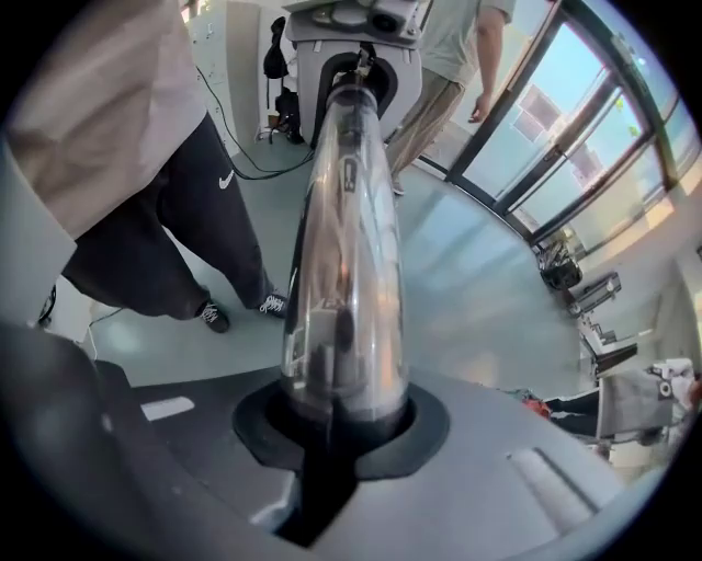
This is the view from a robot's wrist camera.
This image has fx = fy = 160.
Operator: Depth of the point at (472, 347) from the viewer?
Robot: approx. 34.8 inches
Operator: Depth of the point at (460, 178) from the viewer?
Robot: approx. 62.9 inches
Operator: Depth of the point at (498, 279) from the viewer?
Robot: approx. 47.5 inches
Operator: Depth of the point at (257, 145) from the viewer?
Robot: approx. 53.6 inches
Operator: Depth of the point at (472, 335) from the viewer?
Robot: approx. 36.2 inches
